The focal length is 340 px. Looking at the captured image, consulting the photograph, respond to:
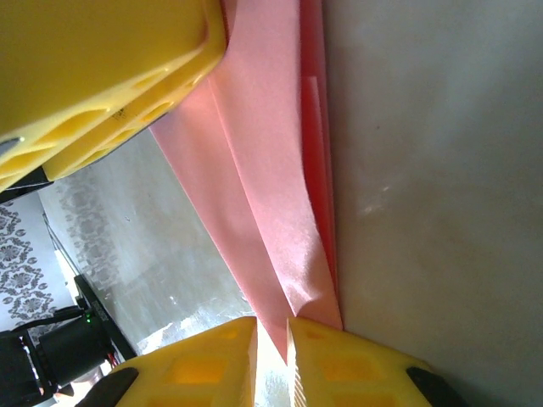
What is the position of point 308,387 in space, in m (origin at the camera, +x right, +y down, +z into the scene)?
(0.006, 0.032, 0.058)

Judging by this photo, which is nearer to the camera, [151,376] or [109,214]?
[151,376]

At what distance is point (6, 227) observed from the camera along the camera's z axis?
1.854 ft

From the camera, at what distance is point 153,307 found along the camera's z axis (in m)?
0.210

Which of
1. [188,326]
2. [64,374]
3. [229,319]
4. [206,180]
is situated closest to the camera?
[206,180]

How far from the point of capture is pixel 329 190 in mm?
68

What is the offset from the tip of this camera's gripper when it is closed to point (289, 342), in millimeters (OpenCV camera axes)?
(4, -1, -9)

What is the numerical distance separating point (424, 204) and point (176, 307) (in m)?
0.151

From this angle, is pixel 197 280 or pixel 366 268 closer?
pixel 366 268

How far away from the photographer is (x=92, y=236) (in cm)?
29.4

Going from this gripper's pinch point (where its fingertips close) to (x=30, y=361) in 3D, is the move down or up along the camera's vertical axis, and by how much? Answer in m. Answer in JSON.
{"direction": "down", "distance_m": 0.125}

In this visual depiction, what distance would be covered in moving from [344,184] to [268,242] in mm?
30

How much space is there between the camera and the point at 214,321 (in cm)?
14.1

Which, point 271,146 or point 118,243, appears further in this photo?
point 118,243

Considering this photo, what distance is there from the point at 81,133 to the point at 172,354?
0.048 meters

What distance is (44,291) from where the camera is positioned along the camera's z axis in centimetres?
63.8

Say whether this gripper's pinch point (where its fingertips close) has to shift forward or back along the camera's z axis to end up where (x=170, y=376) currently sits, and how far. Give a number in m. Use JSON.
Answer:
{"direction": "back", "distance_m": 0.028}

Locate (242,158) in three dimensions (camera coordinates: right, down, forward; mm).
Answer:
(-7, -12, 84)

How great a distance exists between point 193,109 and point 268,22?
4.2cm

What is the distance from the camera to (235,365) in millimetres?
65

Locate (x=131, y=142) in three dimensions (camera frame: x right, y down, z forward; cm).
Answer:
(-6.2, -2.9, 14.7)

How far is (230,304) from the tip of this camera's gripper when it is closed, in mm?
34

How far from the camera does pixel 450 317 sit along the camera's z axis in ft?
0.189

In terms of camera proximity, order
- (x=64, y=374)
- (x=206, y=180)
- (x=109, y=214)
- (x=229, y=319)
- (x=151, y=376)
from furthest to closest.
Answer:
(x=64, y=374)
(x=109, y=214)
(x=229, y=319)
(x=206, y=180)
(x=151, y=376)

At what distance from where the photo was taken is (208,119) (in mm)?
93

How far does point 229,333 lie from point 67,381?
1.265 ft

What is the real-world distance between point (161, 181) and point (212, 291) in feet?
0.159
